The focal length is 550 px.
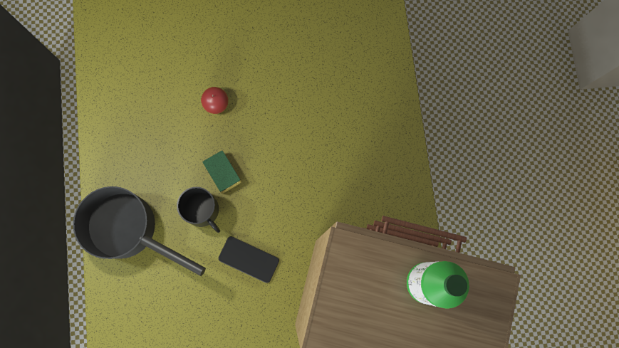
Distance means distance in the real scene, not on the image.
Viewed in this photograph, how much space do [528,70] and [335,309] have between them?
64.99 inches

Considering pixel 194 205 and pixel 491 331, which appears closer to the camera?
pixel 491 331

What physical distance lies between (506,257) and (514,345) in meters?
0.319

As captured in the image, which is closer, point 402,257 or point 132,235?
point 402,257

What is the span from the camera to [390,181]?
142.6 centimetres

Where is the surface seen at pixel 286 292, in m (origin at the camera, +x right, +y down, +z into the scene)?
(-0.057, 0.296, 1.364)

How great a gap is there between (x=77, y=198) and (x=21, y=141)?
0.365 m

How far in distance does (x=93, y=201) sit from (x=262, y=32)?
61.9 centimetres

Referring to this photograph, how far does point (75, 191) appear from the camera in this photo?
2.021 m

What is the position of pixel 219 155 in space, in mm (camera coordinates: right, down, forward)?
(-227, -47, 1378)

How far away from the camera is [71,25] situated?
6.993ft

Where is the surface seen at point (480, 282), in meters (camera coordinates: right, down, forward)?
(0.291, 0.185, 0.932)

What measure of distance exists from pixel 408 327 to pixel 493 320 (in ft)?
0.474

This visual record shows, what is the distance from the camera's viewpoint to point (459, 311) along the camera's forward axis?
92.2 cm

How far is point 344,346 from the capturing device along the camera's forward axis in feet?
2.963

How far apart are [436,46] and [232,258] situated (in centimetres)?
129.7

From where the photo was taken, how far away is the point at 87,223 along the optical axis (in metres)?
1.358

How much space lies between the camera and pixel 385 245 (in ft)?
3.068

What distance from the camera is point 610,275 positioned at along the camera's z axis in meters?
2.059

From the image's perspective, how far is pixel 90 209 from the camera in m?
1.350
